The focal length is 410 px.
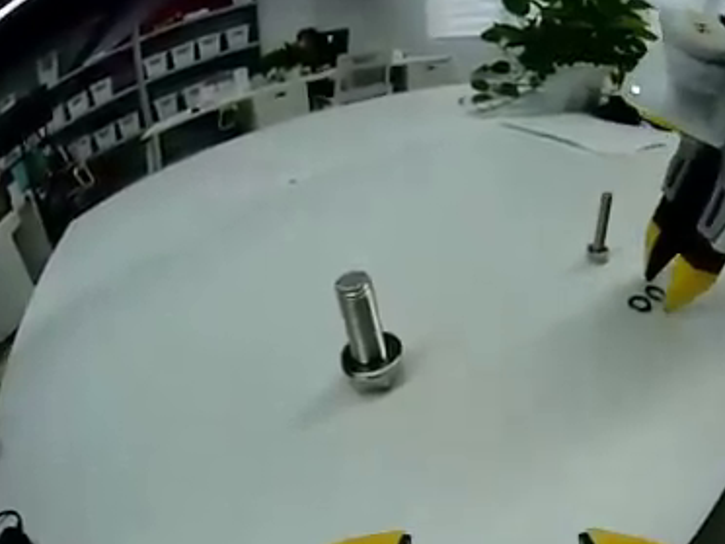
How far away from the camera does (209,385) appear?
27.5 cm

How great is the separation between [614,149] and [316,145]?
1.739ft

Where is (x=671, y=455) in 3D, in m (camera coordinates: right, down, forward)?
(0.155, 0.091, 0.151)

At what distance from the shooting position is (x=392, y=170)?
1.848ft

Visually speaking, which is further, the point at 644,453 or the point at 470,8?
the point at 470,8

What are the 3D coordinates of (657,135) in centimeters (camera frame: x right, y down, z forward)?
(56.8, -31.8, 66.1)

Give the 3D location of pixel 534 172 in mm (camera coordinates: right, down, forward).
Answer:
(213, -136, 492)

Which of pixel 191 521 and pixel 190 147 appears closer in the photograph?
pixel 191 521

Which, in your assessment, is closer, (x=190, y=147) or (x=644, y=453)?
(x=644, y=453)

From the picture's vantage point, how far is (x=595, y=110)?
814 millimetres

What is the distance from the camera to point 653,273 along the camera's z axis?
26.1cm

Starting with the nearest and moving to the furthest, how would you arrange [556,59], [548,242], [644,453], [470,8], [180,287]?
[644,453] < [548,242] < [180,287] < [556,59] < [470,8]

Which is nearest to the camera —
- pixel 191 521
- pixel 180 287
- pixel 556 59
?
pixel 191 521

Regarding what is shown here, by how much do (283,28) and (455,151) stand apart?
17.129 ft

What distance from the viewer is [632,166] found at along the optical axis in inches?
19.63

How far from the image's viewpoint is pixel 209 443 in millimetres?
231

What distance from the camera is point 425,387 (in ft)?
0.76

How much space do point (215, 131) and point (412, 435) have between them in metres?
5.14

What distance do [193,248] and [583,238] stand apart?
1.420 ft

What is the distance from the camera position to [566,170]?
0.49 meters

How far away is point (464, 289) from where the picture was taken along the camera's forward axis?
0.991 feet

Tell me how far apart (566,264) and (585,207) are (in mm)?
126

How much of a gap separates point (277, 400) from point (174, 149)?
519.0 centimetres
